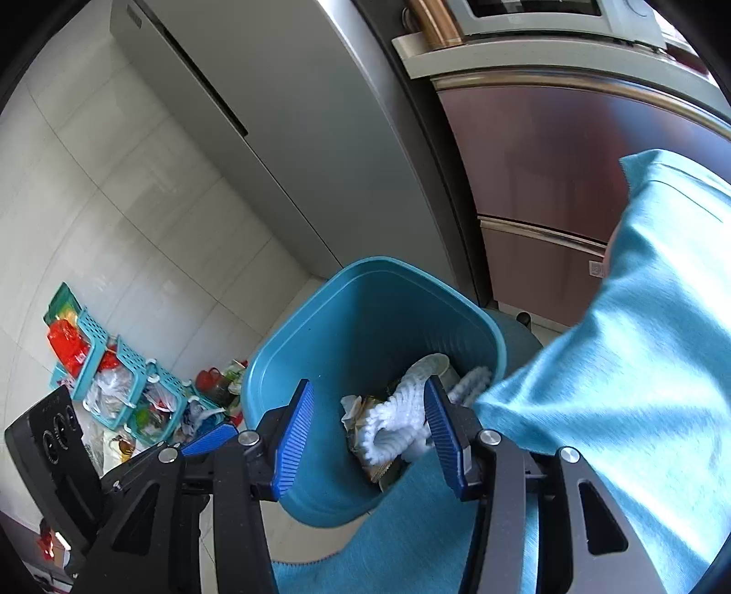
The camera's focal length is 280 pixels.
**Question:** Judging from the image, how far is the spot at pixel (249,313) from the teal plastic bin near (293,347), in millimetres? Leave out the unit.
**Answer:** 1116

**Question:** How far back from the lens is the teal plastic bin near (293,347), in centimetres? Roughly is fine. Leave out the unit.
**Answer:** 28

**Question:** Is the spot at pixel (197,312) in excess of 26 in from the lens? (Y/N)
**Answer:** Y

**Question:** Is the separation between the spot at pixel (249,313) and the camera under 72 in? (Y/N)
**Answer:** Y

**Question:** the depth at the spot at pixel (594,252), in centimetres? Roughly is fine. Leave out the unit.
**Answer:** 40

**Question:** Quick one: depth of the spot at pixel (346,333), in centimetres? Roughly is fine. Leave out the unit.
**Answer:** 31

